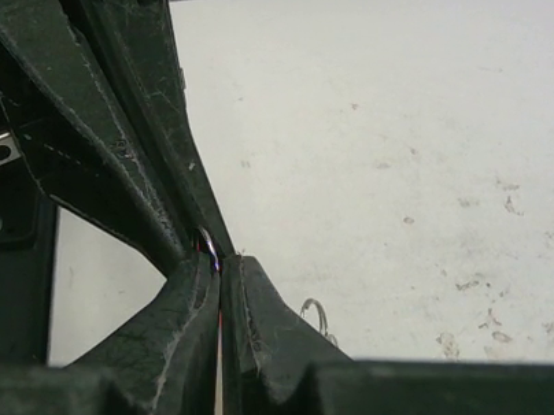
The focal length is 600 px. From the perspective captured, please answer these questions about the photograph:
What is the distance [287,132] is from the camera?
490 mm

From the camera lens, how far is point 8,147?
0.195 m

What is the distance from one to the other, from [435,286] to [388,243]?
0.043 metres

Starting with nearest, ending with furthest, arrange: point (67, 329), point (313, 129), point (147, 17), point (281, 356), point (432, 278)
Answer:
point (281, 356) < point (147, 17) < point (67, 329) < point (432, 278) < point (313, 129)

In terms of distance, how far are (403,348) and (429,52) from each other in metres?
0.340

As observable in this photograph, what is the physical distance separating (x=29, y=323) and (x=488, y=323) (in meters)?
0.272

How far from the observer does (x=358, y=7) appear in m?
0.653

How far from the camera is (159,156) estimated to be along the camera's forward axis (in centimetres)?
15.2

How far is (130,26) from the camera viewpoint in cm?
15.2

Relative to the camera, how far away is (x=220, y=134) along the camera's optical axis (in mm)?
483

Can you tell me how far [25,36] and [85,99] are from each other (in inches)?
0.82

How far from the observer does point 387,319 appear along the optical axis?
36.1 centimetres

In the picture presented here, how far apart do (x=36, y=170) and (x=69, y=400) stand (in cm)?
15.9

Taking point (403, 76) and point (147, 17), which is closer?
point (147, 17)

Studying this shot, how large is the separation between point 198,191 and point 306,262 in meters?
0.243

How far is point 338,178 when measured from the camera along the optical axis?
1.478ft

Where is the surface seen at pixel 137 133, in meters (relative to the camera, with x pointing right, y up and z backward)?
(-0.037, 0.019, -0.153)

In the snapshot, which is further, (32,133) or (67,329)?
(67,329)

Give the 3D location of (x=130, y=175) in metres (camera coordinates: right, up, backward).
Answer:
(-0.037, 0.008, -0.148)

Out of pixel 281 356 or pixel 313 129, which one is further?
pixel 313 129

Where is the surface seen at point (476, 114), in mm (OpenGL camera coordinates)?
(167, 79, -515)

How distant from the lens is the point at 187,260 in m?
0.138

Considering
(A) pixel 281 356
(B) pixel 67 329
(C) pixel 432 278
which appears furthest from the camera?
(C) pixel 432 278
